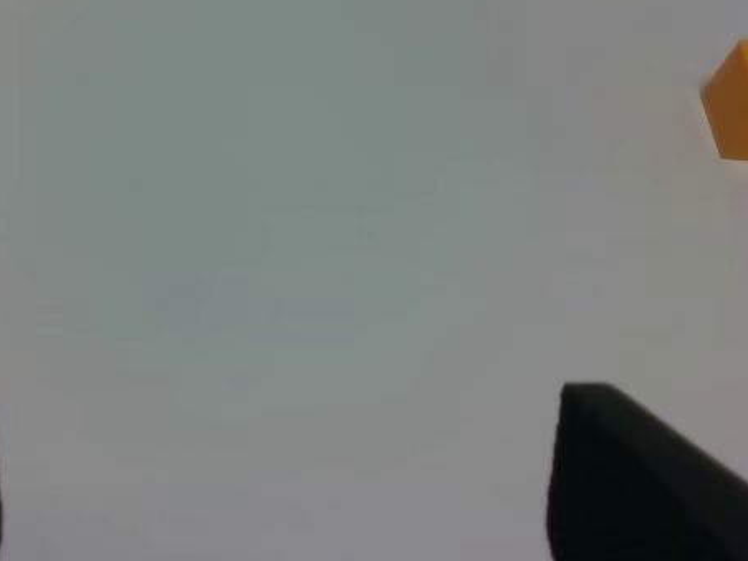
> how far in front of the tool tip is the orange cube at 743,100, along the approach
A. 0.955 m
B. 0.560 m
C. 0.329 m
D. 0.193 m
C
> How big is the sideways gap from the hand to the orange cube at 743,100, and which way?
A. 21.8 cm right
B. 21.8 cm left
A
